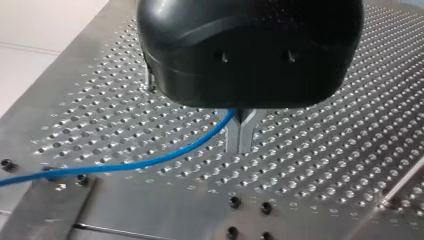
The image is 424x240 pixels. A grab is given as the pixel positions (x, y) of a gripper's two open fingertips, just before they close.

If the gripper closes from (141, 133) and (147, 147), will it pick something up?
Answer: No

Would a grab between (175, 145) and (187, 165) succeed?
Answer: Yes

